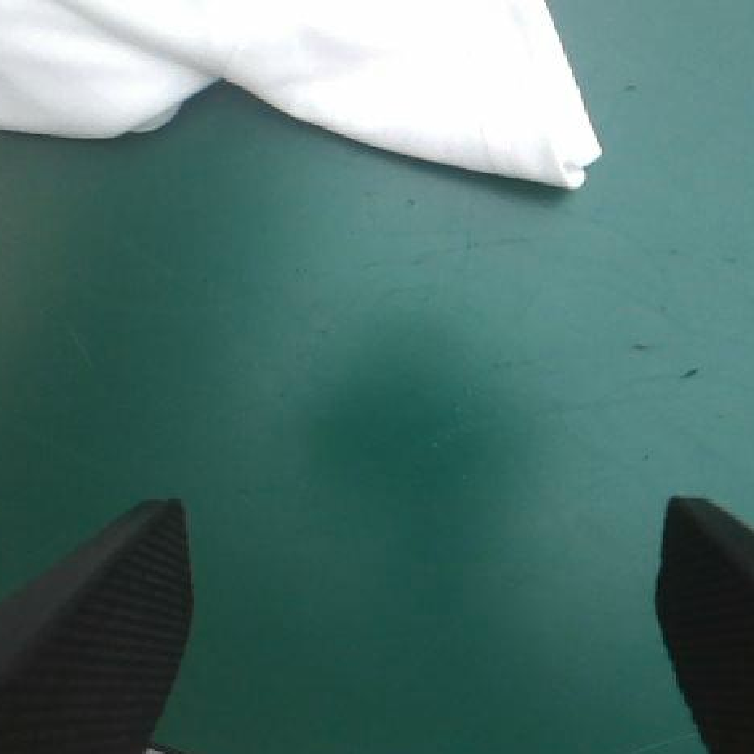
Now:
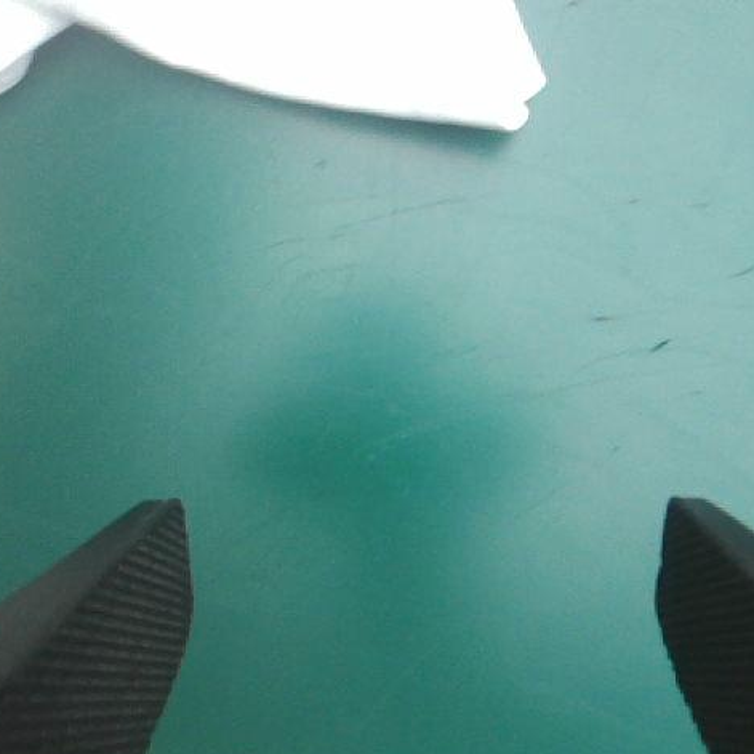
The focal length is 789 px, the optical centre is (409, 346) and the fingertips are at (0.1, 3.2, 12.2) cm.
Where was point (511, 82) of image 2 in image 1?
[570, 148]
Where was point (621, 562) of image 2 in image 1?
[645, 556]
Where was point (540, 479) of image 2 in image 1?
[576, 479]
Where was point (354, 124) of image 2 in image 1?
[441, 173]
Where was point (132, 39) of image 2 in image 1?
[266, 92]
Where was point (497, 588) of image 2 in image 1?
[529, 569]
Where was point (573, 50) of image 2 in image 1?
[627, 127]
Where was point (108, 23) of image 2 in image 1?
[247, 78]
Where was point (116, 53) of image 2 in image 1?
[250, 104]
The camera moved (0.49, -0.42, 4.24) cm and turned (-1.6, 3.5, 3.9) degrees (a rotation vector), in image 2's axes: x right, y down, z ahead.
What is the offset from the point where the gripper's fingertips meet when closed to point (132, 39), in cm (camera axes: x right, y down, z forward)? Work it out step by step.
Same point in image 1: (266, 92)
Lens distortion: small
Without the rotation = (266, 92) rotated by (1.6, -3.5, -3.9) degrees = (196, 76)
Parallax in x = 196 - 132 = 64 px
Pixels from centre = 196 - 409 = -213 px
Depth = (focal length · move right - pixels from centre · move ahead) / parallax = (789 · 0.49 - (-213) · 4.24) / 64 = (386.61 - (-903.12)) / 64 = 1289.73 / 64 = 20.2 cm
Right of the camera = (x - centre x) · depth / focal length = (132 - 409) · 20.2 / 789 = -7.1 cm
Down from the camera = (y - centre y) · depth / focal length = (39 - 346) · 20.2 / 789 = -7.9 cm
Offset = (right, down, depth) - fingertips = (-7.1, -7.9, 20.2) - (0.1, 3.2, 12.2) = (-7.2, -11.1, 8.0) cm
Between the fingers? no
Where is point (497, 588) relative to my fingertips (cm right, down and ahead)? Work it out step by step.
Same point in image 1: (529, 569)
Lens distortion: small
Without the rotation = (529, 569) rotated by (1.6, -3.5, -3.9) degrees = (493, 537)
Parallax in y = 537 - 588 = -51 px
Pixels from centre = 537 - 346 = 191 px
Depth = (focal length · move down - pixels from centre · move ahead) / parallax = (789 · (-0.42) - 191 · 4.24) / (-51) = (-331.38 - 809.84) / (-51) = -1141.22 / (-51) = 22.4 cm
Right of the camera = (x - centre x) · depth / focal length = (497 - 409) · 22.4 / 789 = 2.5 cm
Down from the camera = (y - centre y) · depth / focal length = (588 - 346) · 22.4 / 789 = 6.9 cm
Offset = (right, down, depth) - fingertips = (2.5, 6.9, 22.4) - (0.1, 3.2, 12.2) = (2.4, 3.7, 10.2) cm
Between the fingers? no
